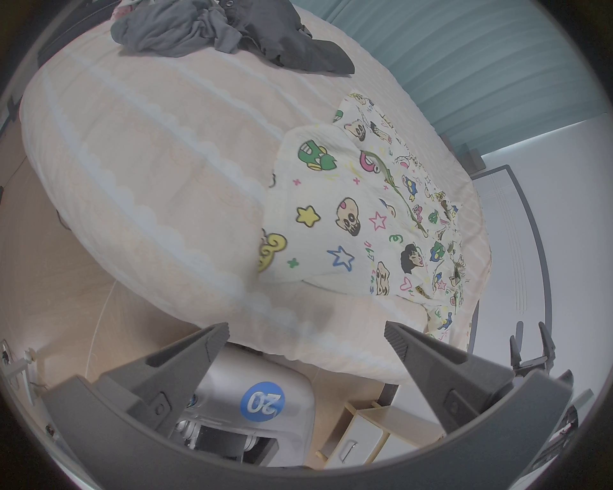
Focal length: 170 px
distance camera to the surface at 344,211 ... 17.6 centimeters
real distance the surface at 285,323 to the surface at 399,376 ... 27.0 centimeters
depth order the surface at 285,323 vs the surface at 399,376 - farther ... the surface at 399,376
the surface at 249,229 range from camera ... 13.3 centimeters
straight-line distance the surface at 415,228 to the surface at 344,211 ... 17.7 centimeters
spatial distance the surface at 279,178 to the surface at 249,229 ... 5.8 centimeters
